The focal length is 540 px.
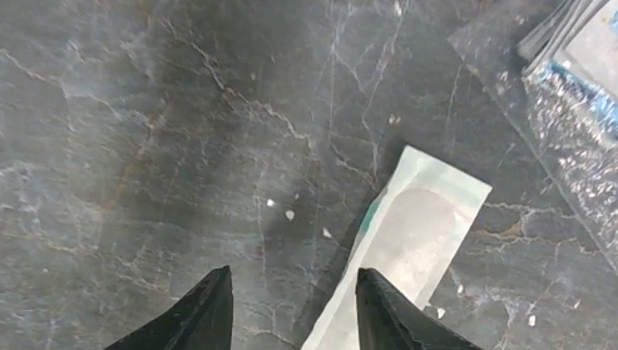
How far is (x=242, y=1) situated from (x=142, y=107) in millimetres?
46

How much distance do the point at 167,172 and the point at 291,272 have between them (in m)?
0.052

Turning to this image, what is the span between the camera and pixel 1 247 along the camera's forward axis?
0.178m

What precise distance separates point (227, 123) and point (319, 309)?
6.8cm

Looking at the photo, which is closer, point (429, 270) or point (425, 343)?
point (425, 343)

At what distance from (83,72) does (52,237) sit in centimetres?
5.5

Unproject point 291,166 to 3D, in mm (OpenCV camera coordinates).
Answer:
(-6, -3, 176)

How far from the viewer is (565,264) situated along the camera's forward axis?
0.180m

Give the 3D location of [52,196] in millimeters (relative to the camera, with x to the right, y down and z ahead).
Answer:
(-85, 7, 176)

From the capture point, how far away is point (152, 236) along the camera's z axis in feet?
0.583

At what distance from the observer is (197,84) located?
173 mm

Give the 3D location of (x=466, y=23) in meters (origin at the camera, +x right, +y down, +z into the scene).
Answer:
(0.049, -0.046, 0.172)

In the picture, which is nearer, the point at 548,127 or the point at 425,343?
the point at 425,343

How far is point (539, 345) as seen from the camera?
0.598 feet

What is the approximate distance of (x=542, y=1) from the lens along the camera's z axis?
170 mm

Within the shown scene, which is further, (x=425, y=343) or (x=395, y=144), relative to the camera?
(x=395, y=144)

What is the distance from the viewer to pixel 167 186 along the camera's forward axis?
0.176m

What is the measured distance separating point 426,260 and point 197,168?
8.0 centimetres

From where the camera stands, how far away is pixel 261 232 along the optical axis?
0.178 m

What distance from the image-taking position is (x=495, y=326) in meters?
0.181
